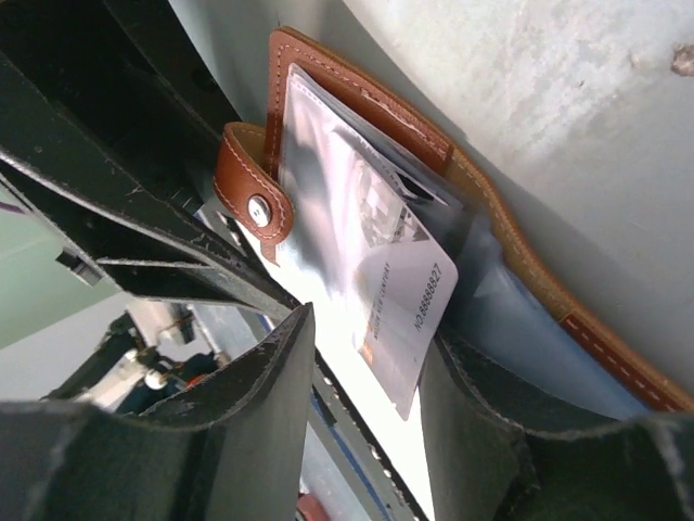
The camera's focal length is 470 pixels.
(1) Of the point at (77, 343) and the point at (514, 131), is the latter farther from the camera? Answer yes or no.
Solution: No.
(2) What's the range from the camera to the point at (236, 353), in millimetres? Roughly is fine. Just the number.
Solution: 581
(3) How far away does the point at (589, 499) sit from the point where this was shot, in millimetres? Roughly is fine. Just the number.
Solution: 40
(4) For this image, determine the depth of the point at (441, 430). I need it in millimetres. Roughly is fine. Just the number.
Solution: 95
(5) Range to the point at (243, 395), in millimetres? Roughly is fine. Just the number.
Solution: 80
